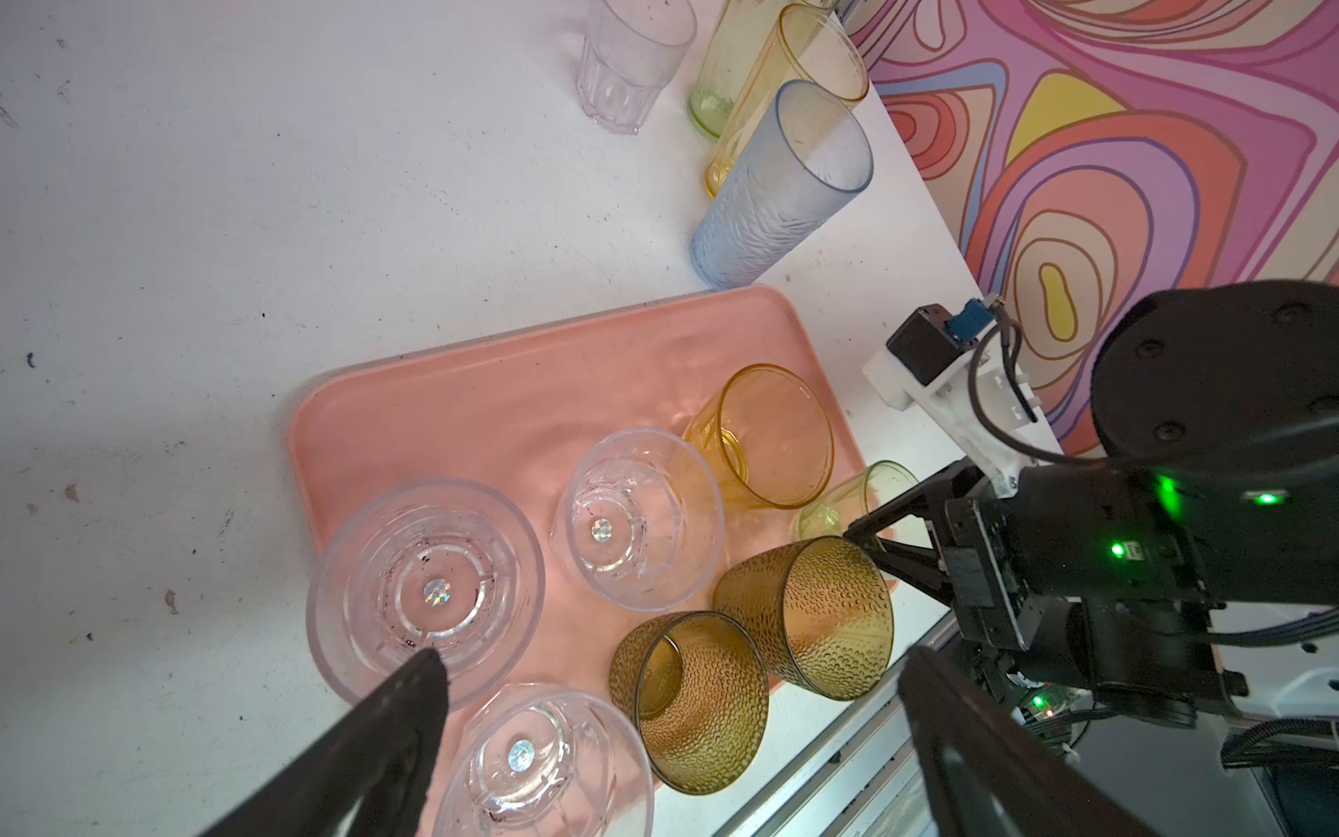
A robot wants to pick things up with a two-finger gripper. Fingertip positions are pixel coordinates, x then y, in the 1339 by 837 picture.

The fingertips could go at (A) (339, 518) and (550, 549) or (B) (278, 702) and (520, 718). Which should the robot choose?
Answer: A

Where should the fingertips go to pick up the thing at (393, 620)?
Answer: [[415, 477], [545, 629]]

